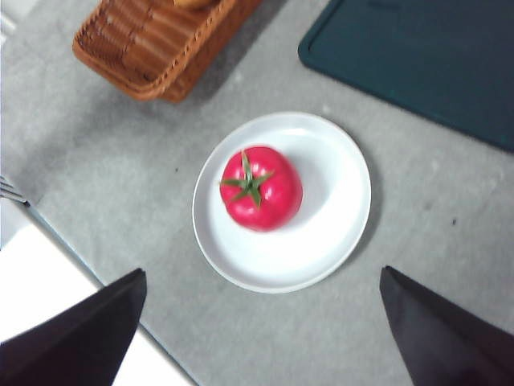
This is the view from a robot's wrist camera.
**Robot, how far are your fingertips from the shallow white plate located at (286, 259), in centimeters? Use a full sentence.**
The gap from the gripper tips to the shallow white plate is around 23.2cm.

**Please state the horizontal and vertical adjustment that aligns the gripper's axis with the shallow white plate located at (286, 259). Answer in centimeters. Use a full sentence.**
The in-plane displacement from the gripper axis to the shallow white plate located at (286, 259) amounts to 2.2cm right and 11.6cm down.

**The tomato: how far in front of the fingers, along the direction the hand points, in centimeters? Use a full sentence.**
The tomato lies ahead of the gripper tips, along the gripper axis, by 18.9cm.

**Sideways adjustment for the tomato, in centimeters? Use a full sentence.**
The TCP must translate sideways to align with the tomato, by 0.2cm left.

